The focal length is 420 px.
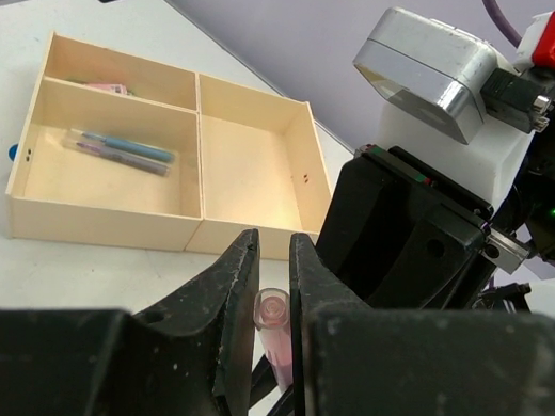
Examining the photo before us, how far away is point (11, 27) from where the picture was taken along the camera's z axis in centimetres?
53.1

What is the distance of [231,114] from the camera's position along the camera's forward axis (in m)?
0.600

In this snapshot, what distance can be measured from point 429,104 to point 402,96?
0.046 ft

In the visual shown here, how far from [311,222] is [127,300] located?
0.241 meters

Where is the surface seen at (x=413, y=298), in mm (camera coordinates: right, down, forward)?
(52, 35, 160)

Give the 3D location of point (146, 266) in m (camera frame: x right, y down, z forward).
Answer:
(-0.136, 0.060, 0.441)

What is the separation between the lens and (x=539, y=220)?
0.809 feet

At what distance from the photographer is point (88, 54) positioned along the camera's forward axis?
19.08 inches

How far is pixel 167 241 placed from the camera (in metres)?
0.442

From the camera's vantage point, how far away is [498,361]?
3.2 cm

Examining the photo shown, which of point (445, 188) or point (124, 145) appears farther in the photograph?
point (124, 145)

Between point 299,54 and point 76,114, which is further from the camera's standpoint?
point 299,54

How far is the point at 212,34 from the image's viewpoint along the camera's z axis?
0.773 m

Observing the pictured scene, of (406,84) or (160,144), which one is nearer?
(406,84)

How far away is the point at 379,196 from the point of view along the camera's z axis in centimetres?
16.6

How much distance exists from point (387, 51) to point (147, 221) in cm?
32.0

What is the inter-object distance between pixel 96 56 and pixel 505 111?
481 millimetres

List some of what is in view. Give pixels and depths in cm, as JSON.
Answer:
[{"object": "beige tray", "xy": [107, 221], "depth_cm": 39.3}]
